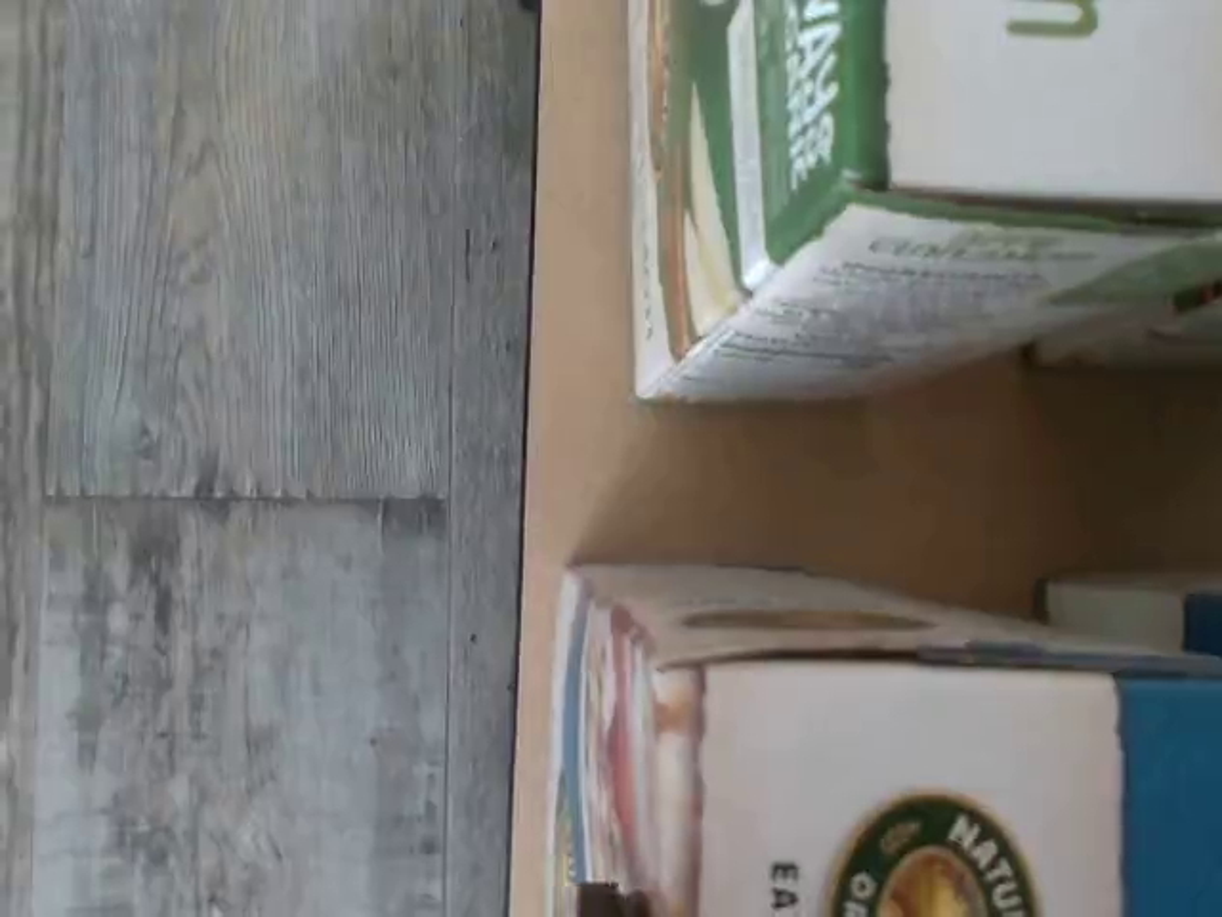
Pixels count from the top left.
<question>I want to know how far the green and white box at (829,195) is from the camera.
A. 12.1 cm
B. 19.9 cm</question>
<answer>A.</answer>
